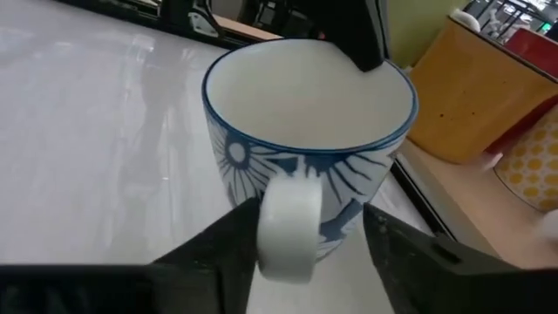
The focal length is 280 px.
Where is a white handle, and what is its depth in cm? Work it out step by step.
Position in the image: (291, 203)
Endpoints: (282, 281), (294, 176)
Size in pixels = sqrt((294 - 282)^2 + (281 - 176)^2) = 106 px
Actual size ≈ 3.5 cm
Distance from the camera = focal length * actual size / size in pixels = 280 * 3.5 / 106 = 9.2 cm
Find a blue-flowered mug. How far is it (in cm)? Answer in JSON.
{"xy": [310, 118], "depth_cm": 14.5}
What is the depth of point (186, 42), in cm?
53.6
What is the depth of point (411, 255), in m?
0.07
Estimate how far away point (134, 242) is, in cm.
24.2
